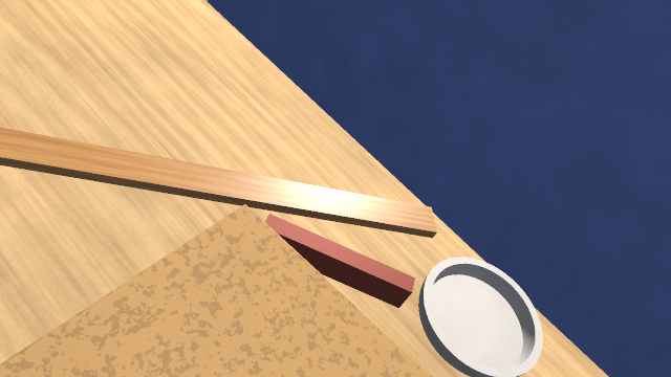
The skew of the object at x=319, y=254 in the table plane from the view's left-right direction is 15 deg.
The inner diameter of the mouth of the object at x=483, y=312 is 0.05 m.
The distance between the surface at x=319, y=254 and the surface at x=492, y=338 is 0.09 m.
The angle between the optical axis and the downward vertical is 45 deg.
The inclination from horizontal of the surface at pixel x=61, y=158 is 0 deg.
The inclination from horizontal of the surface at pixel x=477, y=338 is 0 deg.
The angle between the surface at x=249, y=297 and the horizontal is 0 deg.
